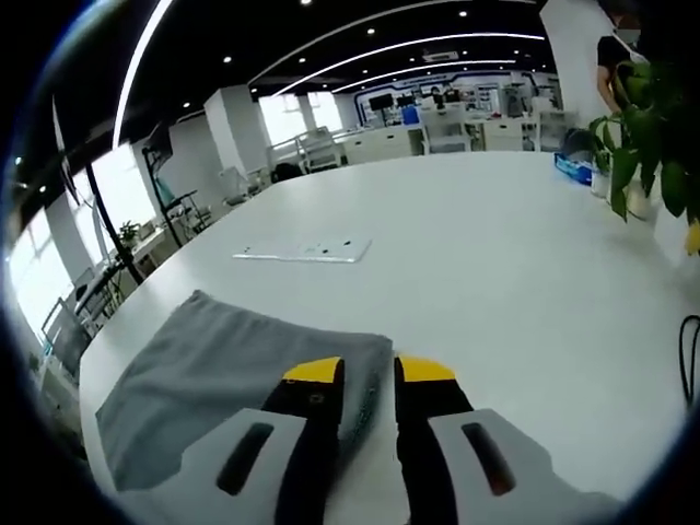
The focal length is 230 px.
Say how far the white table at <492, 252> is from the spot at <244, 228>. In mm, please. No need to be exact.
That's roughly 571 millimeters.

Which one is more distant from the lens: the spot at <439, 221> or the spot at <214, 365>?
That's the spot at <439, 221>.

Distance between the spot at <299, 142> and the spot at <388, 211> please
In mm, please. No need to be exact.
I'd say 2692 millimeters.

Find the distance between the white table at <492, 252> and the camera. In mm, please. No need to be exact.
The camera is 233 millimeters from the white table at <492, 252>.

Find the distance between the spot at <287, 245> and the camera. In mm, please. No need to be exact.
Its depth is about 385 millimeters.

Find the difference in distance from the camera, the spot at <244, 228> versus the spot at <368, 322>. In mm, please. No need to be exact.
Around 359 millimeters deeper.

